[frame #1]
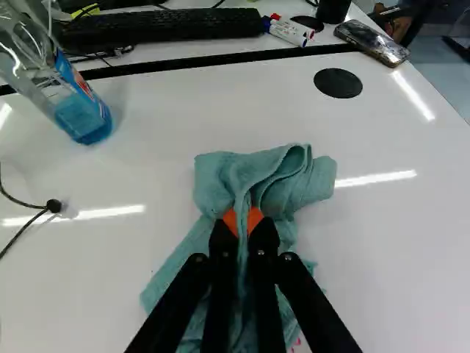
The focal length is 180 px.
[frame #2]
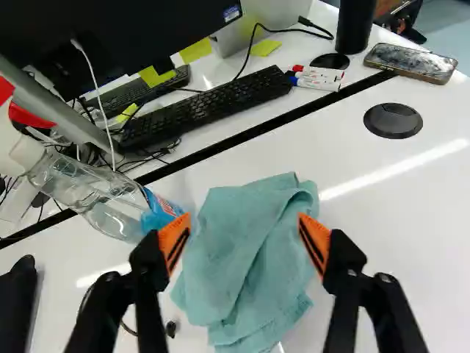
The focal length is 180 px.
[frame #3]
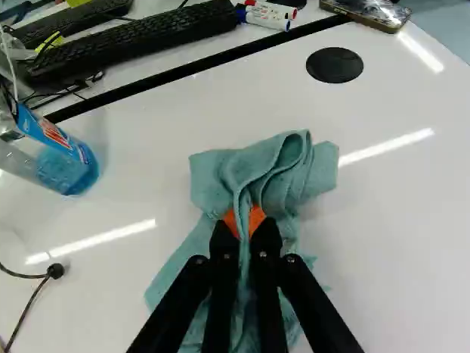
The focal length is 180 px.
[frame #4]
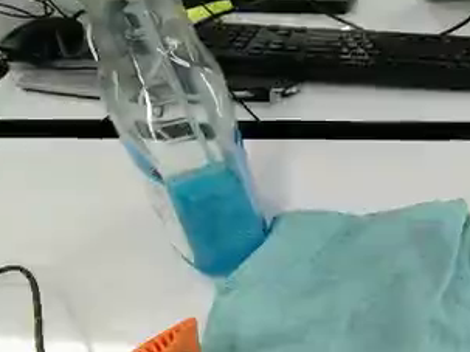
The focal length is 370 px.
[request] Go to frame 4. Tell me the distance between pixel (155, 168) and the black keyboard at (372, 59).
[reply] Best guess: 32.0 cm.
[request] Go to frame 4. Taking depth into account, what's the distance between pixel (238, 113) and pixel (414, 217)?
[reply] 25.0 cm or so.
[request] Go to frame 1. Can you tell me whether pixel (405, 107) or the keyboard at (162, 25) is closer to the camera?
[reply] Pixel (405, 107) is closer.
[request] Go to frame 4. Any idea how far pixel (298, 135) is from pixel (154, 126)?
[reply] Close to 22.7 cm.
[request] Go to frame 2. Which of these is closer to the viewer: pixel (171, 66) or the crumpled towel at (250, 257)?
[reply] Closer: the crumpled towel at (250, 257)
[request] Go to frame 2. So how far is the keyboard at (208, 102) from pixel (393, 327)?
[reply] ~46.3 cm
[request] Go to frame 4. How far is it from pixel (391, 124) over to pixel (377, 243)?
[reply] 19.7 cm
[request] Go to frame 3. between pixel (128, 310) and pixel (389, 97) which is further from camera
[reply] Pixel (389, 97) is deeper.
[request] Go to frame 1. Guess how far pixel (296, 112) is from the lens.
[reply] About 30.0 cm.
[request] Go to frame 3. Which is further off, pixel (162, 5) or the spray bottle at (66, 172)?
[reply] Pixel (162, 5) is further.
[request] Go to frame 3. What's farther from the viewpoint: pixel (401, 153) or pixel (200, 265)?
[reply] Pixel (401, 153) is deeper.
